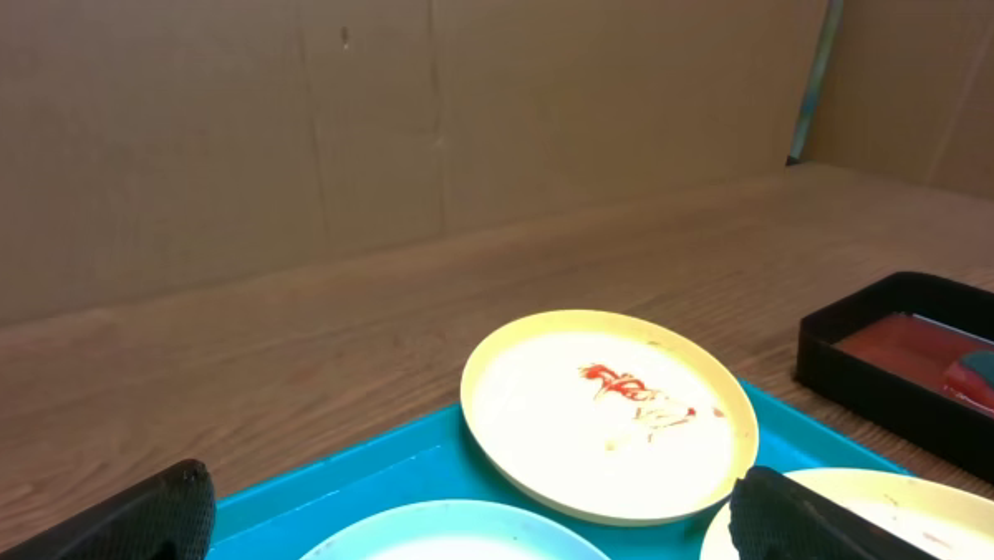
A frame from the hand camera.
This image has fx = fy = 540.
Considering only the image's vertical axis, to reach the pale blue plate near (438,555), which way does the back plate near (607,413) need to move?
Down
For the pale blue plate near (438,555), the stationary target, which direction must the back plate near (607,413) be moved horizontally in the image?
Left
